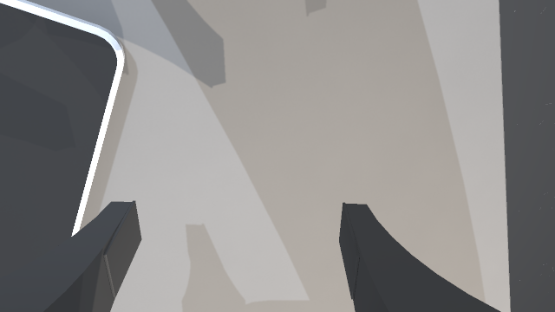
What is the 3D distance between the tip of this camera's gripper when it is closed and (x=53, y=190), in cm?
7.4

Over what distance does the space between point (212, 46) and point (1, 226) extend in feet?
0.334

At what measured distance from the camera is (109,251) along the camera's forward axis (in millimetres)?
108

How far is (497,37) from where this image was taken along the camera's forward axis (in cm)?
18.4

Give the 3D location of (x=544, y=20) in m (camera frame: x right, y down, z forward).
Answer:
(0.575, -0.293, 0.908)

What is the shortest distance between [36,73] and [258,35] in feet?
0.250

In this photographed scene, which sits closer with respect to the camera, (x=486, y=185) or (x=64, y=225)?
(x=64, y=225)

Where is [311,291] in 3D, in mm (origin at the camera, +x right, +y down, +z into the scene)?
(18, 71, 221)

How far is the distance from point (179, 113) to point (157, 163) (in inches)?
0.89

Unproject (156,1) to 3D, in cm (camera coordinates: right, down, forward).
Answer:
(-4.1, -5.3, 14.3)

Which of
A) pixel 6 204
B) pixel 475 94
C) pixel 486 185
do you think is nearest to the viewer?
pixel 6 204

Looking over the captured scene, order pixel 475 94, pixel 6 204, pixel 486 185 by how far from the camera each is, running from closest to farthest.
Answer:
1. pixel 6 204
2. pixel 475 94
3. pixel 486 185

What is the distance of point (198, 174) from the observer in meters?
0.175

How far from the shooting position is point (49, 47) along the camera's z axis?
0.133 m

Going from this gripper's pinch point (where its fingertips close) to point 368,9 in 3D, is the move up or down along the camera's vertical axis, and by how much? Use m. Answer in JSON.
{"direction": "up", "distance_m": 0.078}

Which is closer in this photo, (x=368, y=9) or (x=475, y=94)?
(x=368, y=9)

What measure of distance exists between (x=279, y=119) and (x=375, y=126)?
0.147 feet

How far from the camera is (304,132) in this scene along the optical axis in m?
0.179

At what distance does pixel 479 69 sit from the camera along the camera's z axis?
18.9 centimetres

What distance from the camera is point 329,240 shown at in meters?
0.209

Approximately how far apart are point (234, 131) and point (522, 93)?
100.6cm

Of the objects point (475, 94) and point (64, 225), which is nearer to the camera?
point (64, 225)

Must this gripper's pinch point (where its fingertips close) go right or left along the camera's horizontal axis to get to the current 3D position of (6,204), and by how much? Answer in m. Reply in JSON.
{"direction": "left", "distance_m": 0.086}

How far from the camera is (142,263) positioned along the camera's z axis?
18.6 cm

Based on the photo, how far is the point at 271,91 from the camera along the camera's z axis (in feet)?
0.551

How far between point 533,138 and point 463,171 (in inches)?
39.22

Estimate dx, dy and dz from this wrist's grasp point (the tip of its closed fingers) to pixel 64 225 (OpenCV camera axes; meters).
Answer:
(-0.069, 0.006, 0.028)
